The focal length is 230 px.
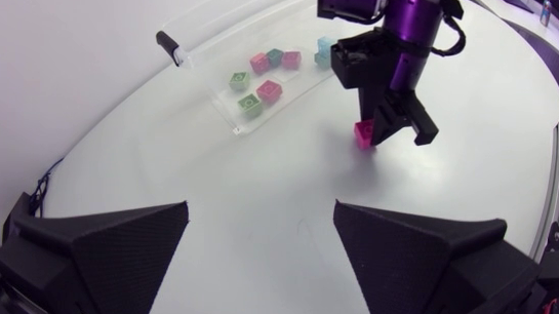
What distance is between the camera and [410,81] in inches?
7.96

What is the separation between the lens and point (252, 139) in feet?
1.20

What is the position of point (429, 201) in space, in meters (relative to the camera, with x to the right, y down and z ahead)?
(0.197, 0.060, 0.256)

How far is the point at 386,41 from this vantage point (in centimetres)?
18.8

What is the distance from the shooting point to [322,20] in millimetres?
289

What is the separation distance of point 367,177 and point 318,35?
0.703 ft

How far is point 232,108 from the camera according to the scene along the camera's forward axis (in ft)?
1.05

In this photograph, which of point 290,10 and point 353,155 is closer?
point 290,10

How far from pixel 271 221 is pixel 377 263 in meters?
0.23

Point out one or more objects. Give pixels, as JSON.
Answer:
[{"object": "clear container", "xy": [202, 56]}]

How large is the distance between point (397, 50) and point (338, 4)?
6.8cm

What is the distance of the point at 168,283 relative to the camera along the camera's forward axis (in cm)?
26.3

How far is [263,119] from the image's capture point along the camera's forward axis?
37.4cm

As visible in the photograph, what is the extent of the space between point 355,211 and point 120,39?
645mm

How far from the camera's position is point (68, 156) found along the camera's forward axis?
1.580ft

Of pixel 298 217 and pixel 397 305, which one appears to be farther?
pixel 298 217

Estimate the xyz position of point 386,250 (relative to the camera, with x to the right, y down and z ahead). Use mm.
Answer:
(37, 32, 69)
